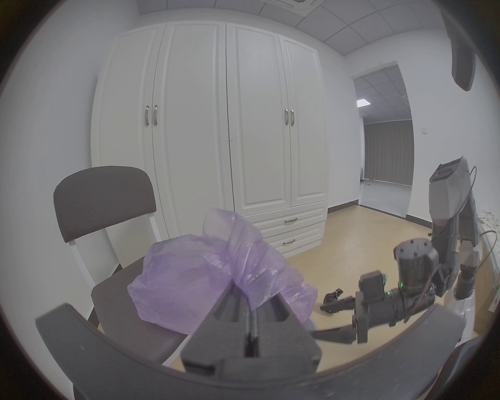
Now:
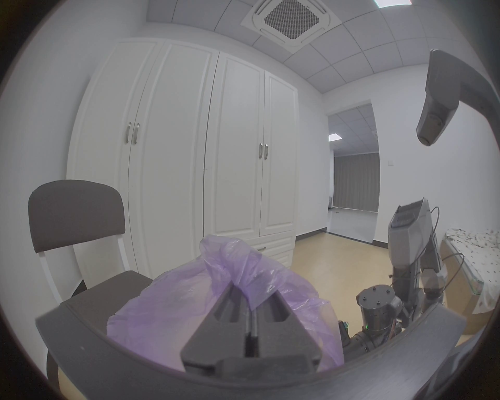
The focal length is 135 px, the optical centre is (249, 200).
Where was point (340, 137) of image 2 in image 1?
[368, 103]
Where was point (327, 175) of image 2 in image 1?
[358, 143]
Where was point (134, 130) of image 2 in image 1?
[153, 112]
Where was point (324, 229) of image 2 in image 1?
[356, 201]
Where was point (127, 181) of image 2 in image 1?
[154, 162]
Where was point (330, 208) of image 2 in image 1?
[362, 181]
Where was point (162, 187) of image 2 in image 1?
[189, 163]
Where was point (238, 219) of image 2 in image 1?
[269, 189]
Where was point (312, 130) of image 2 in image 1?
[338, 94]
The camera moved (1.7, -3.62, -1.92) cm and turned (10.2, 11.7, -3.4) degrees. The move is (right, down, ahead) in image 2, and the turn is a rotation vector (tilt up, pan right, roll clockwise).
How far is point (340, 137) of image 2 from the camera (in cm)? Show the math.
Match in image 1: (368, 103)
Lens distortion: too large to triangulate
Estimated depth ≈ 427.1 cm
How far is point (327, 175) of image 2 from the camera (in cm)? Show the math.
Match in image 1: (358, 143)
Lens distortion: too large to triangulate
Estimated depth ≈ 238.6 cm
